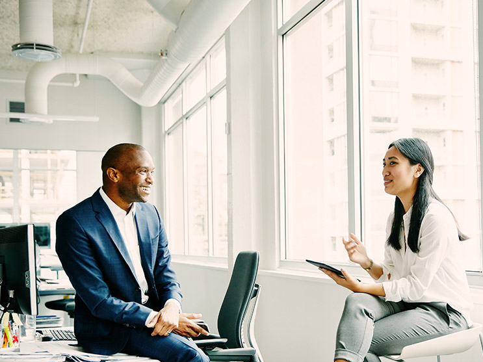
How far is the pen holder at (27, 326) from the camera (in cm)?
259.2
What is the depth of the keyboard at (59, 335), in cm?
256.4
